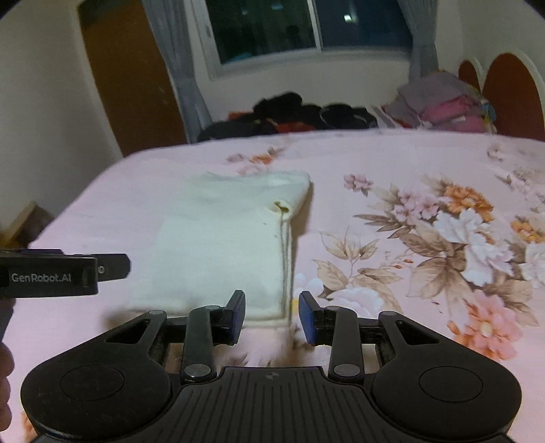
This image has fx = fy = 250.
camera range to point column 346, row 256: 10.5 in
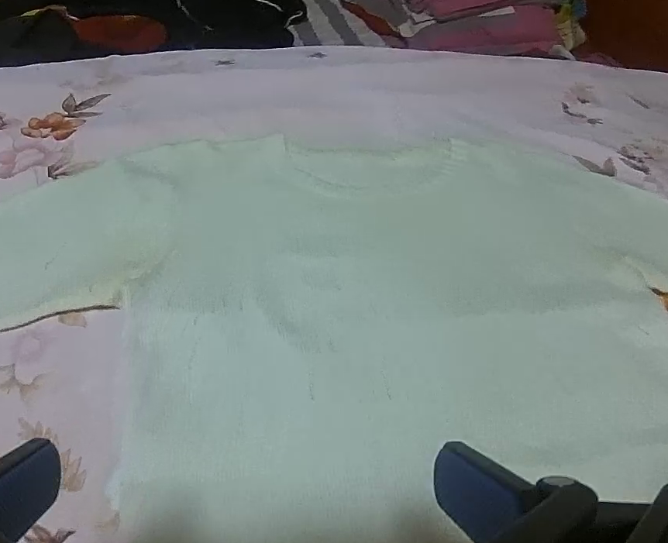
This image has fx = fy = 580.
camera range to point column 315, row 55: 24.3 in
